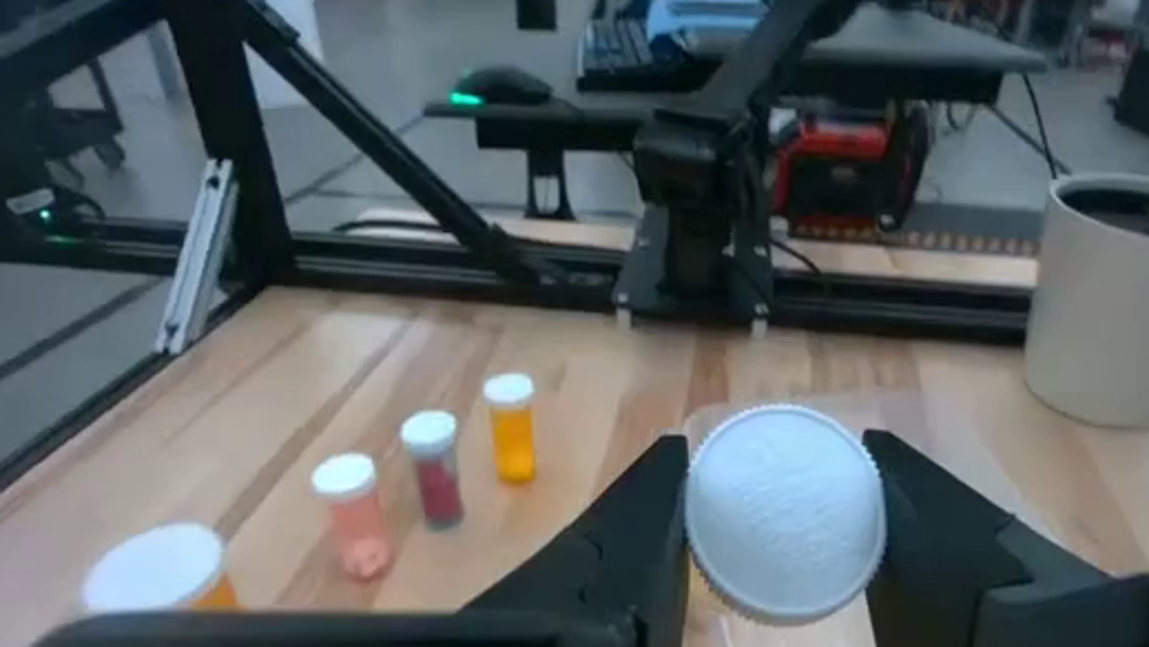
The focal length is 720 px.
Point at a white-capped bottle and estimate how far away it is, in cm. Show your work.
Location: (789, 512)
Endpoints: (785, 406), (785, 623)
Size in the image = 623 - 406 = 217 px
True size ~ 2.6 cm
Distance from the camera = focal length * true size / size in the image = 720 * 2.6 / 217 = 8.6 cm
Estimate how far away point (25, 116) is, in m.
0.619
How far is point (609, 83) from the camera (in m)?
1.005
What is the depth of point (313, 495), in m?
0.400
